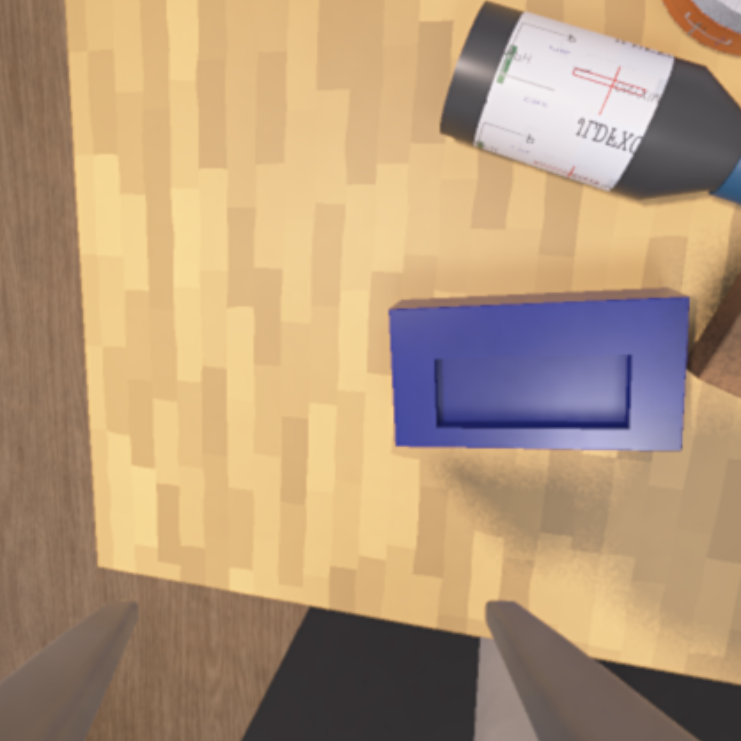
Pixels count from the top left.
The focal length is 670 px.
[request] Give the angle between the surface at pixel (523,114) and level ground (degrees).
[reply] Approximately 28°.
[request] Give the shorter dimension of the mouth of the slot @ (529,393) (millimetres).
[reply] Approximately 31 millimeters.
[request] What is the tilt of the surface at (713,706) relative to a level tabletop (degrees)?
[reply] Approximately 90°.
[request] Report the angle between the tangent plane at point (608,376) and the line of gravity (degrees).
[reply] Approximately 90°.
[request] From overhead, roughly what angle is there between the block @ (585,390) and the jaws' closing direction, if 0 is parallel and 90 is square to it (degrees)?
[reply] Approximately 5°.
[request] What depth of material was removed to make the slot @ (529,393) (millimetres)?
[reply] Approximately 12 millimeters.
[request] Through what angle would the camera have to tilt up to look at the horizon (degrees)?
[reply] Approximately 74°.
